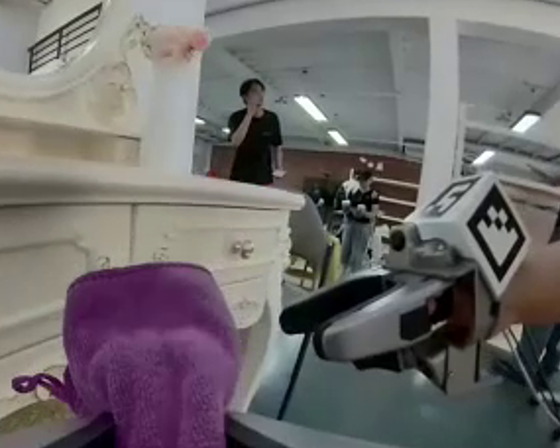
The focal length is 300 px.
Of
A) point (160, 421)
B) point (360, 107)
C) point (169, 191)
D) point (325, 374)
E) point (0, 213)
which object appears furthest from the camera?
point (360, 107)

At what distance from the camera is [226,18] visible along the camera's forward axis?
2.848m

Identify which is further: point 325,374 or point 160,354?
point 325,374

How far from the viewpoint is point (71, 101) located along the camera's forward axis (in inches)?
19.48

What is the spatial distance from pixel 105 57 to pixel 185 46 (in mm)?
219

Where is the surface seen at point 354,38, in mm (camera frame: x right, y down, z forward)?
(867, -1894, 3049)

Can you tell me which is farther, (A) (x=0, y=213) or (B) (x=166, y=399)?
(A) (x=0, y=213)

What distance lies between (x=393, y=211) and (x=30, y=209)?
5.505 metres

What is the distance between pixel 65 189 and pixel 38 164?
29mm

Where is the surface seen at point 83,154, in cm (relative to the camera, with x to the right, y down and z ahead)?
(-37.5, -15.5, 50.0)

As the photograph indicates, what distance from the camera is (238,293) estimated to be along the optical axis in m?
0.492

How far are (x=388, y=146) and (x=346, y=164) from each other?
2.662 feet

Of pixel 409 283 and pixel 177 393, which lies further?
pixel 409 283

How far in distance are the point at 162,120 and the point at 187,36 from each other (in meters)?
0.171

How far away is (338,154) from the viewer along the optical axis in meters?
5.461

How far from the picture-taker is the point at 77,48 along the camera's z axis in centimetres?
52.4

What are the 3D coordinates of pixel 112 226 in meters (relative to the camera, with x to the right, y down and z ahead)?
(-0.153, -0.001, 0.247)

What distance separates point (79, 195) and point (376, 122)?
18.367ft

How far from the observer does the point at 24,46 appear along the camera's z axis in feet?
1.352

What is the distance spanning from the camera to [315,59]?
3730 mm

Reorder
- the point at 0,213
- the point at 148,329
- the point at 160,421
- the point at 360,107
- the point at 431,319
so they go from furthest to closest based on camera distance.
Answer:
the point at 360,107 → the point at 431,319 → the point at 0,213 → the point at 148,329 → the point at 160,421

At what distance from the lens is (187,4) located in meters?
0.832

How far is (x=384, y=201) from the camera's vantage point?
5.318 meters
